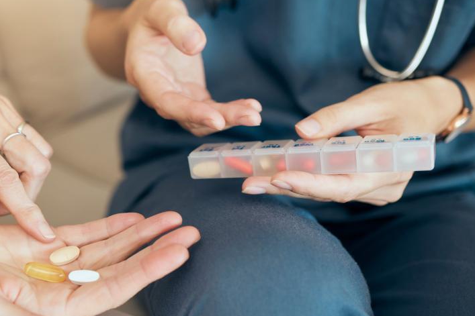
Check the length of the weekly pill organizer seen at (314,156). Reply in plain English. The estimate for the length of the weekly pill organizer seen at (314,156) is 15.2 cm.
Say the depth of the wristwatch seen at (459,117). Reply in plain English. The z-distance from the camera to the wristwatch seen at (459,117) is 63.9 cm.
